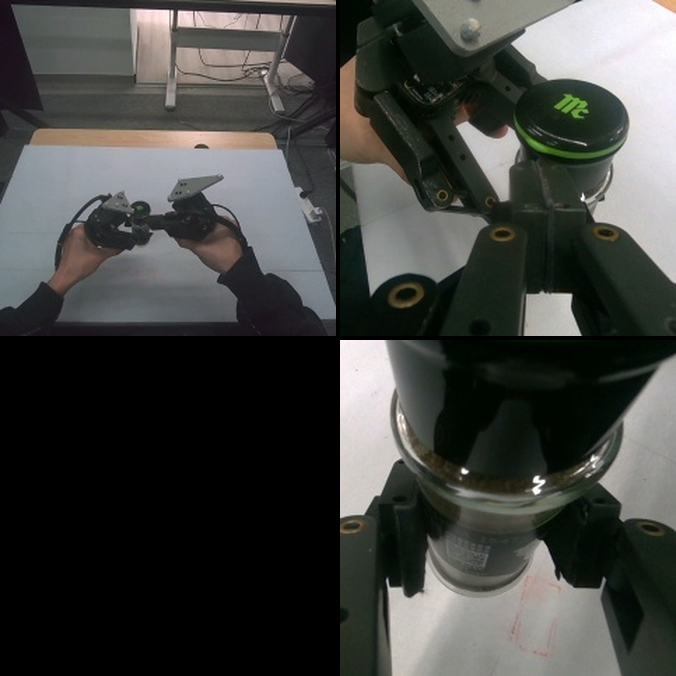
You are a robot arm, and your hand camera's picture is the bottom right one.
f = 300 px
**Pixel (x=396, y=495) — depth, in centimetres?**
8.5 centimetres

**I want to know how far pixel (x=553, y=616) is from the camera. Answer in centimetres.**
19.6 centimetres

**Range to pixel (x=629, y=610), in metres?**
0.077 metres

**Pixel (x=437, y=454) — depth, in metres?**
0.066 metres

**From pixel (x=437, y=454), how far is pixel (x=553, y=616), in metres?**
0.158 metres

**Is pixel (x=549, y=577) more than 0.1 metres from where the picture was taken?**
yes

